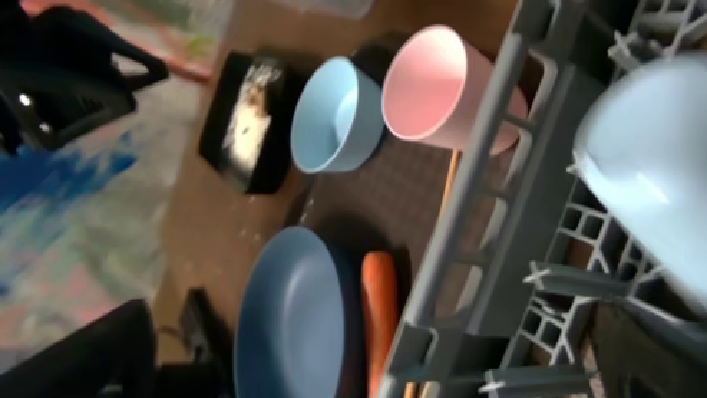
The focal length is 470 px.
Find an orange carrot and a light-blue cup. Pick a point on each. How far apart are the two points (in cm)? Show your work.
Orange carrot: pixel (377, 269), depth ~ 38.6 cm
Light-blue cup: pixel (320, 121), depth ~ 51.9 cm
Difference in the image plane ~ 15.0 cm
Depth difference = 51.9 - 38.6 = 13.3 cm
Distance = sqrt(difference in the image plane**2 + depth difference**2) = sqrt(15.0**2 + 13.3**2) = 20.0 cm
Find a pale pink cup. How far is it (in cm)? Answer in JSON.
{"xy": [438, 75], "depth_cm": 33.3}
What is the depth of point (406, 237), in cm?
39.9
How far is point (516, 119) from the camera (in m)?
0.242
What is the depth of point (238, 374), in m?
0.480
